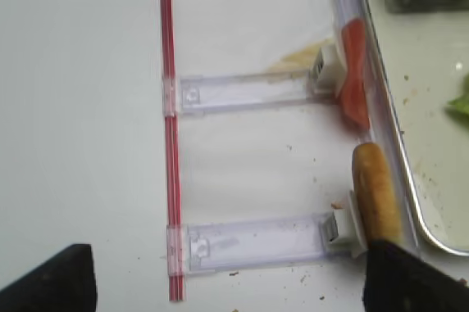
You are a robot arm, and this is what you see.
[INFO] the red tomato slice at x=352, y=97 approach-axis distance ahead of gripper: 220 mm
[INFO] the red tomato slice at x=352, y=97 offset left or right of the jaws: right 101 mm
